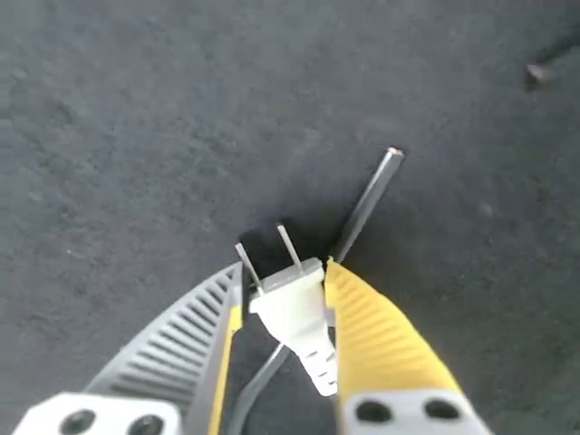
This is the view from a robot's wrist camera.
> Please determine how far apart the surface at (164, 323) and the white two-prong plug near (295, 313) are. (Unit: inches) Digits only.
1.7
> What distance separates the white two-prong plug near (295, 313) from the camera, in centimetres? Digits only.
12.5
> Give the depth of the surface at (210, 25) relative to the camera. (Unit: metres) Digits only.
0.105
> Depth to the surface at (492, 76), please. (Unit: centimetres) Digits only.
11.1
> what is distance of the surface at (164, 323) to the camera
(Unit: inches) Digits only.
3.9
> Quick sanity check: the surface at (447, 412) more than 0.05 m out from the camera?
Yes.
